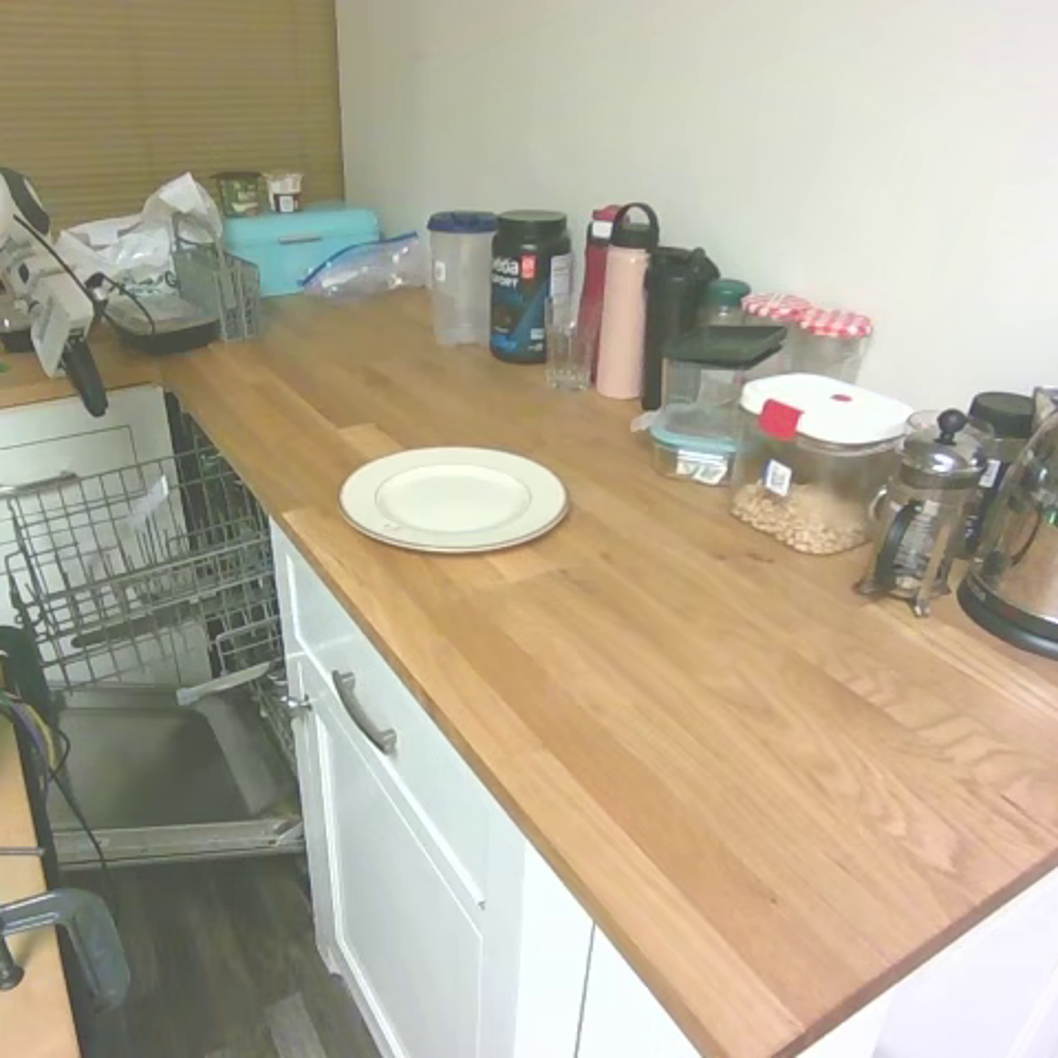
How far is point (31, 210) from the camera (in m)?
1.118
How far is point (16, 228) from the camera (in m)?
1.114
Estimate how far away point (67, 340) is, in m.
1.184
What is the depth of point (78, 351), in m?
1.189
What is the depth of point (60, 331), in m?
1.167
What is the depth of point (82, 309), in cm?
113.5
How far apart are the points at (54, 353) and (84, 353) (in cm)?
6.3
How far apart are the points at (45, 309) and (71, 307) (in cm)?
9.0
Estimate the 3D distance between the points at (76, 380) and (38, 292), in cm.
12.6
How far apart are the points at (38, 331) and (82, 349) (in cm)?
11.0
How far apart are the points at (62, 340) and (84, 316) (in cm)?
6.5
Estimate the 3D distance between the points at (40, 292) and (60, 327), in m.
0.052
